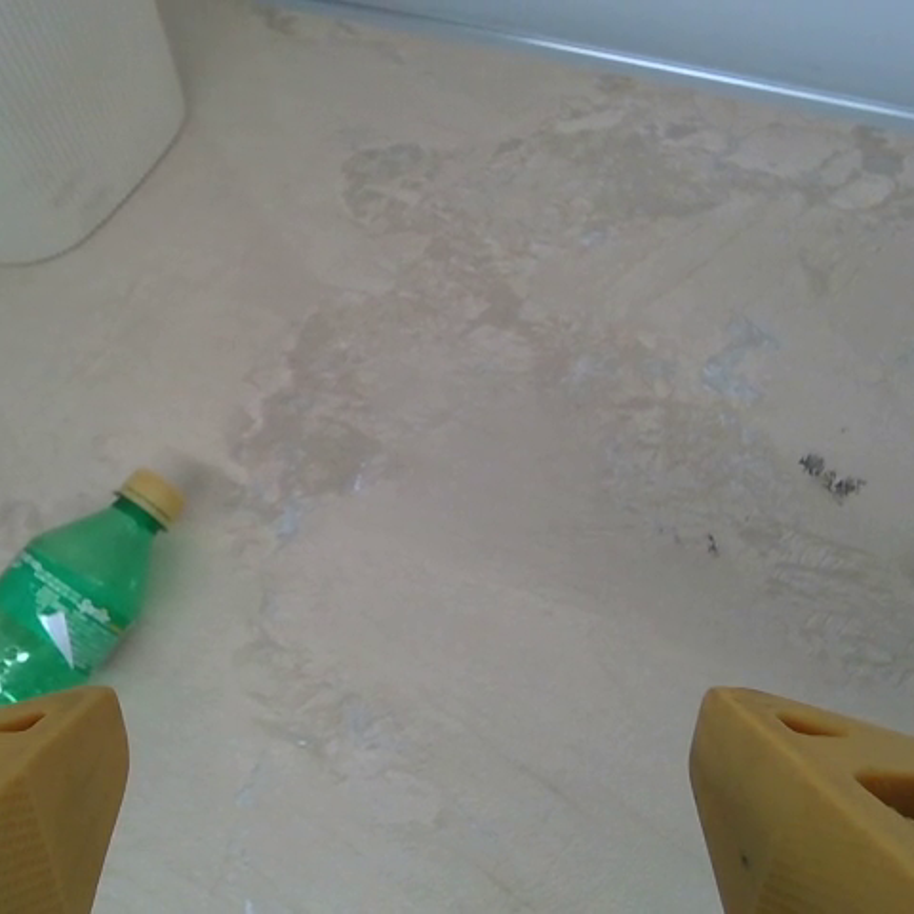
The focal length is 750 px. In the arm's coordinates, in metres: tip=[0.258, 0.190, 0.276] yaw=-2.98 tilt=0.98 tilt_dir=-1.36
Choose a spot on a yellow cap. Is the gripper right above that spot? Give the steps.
Yellow cap: pixel (153, 497)
Going straight down, the gripper lands at: (459, 830)
Gap right in the image ≈ -0.142 m
Gap up in the image ≈ 0.143 m
Image right, in the arm's axes = (cos(yaw), sin(yaw)) = (cos(-2.98), sin(-2.98)) = (-0.987, -0.161)
Image up, in the arm's axes = (-sin(yaw), cos(yaw)) = (0.161, -0.987)
Move = gap right * image right + gap up * image up = -0.142 * (-0.987, -0.161) + 0.143 * (0.161, -0.987) = (0.163, -0.118) m
Target = tip + move = (0.258, 0.190) + (0.163, -0.118) = (0.421, 0.072) m
Distance to move = sqrt(0.163^2 + (-0.118)^2) = 0.201 m
Lined up (within 0.02 m)? 0.201 >= 0.02, so no
